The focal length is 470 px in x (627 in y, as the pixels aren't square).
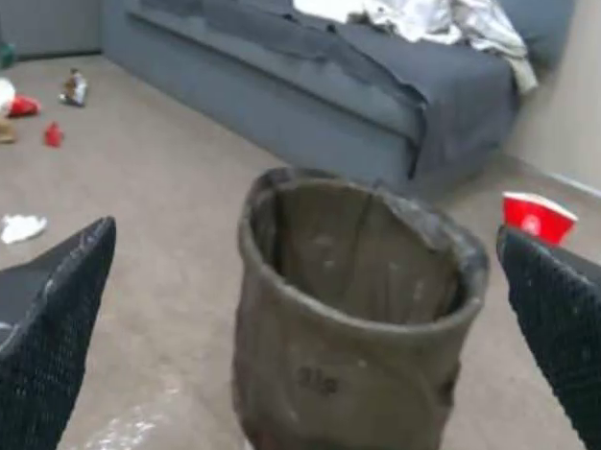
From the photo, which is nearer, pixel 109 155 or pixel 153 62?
pixel 109 155

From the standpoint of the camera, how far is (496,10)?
138.5 centimetres

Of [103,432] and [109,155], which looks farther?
[109,155]

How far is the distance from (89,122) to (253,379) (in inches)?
43.47

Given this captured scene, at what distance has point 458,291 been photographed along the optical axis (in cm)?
50.6

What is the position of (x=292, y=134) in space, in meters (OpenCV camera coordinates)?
(-0.026, -0.183, 1.297)

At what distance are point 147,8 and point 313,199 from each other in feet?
4.11

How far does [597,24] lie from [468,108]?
0.60 meters

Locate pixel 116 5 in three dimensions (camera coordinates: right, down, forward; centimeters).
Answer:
(-69.3, -62.0, 172.1)

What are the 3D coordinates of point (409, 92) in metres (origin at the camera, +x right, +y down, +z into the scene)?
(0.229, -0.210, 1.037)

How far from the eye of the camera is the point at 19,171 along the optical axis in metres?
1.02

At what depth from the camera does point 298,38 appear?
47.17 inches

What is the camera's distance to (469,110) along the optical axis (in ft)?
3.93

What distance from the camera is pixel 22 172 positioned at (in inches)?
40.46

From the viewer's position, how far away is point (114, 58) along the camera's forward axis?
71.14 inches

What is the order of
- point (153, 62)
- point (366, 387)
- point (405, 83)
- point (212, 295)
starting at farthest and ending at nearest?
point (153, 62) > point (405, 83) > point (212, 295) > point (366, 387)

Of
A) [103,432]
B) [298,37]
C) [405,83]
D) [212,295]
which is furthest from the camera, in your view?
[298,37]

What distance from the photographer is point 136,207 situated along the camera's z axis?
3.279ft

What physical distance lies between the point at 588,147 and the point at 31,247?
61.93 inches

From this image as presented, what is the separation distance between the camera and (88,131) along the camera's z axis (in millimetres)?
1269

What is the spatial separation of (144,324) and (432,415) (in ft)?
1.54

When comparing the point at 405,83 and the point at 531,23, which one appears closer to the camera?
the point at 405,83

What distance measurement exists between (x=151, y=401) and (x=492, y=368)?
0.55 meters
